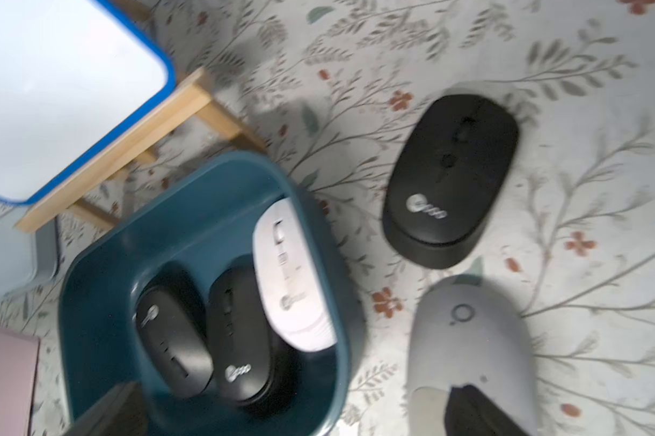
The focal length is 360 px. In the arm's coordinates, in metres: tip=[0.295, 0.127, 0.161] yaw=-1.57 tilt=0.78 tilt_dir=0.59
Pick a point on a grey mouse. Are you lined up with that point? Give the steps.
Grey mouse: pixel (467, 328)
Spot straight below the gripper: (412, 326)
Error right in the image ≈ 0.030 m
Error up in the image ≈ 0.003 m
Image right, in the arm's axes = (cos(yaw), sin(yaw)) = (cos(-1.57), sin(-1.57)) = (0.001, -1.000)
Image up, in the arm's axes = (-sin(yaw), cos(yaw)) = (1.000, 0.001)
Move = error right × image right + error up × image up = 0.030 × (0.001, -1.000) + 0.003 × (1.000, 0.001) = (0.003, -0.030) m
New position = tip + move = (0.295, 0.127) + (0.003, -0.030) = (0.298, 0.097) m
Length of the move = √(0.003² + (-0.030)²) = 0.030 m
Lined up (within 0.02 m)? 0.030 ≥ 0.02, so no
